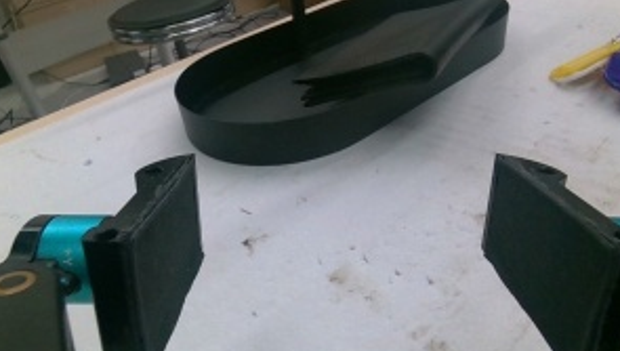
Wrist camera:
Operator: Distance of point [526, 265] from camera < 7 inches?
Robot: Yes.
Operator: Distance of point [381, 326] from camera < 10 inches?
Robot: Yes.
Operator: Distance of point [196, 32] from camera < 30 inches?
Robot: No.
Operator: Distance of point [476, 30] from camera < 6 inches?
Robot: No.
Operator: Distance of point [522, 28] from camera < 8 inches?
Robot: No.
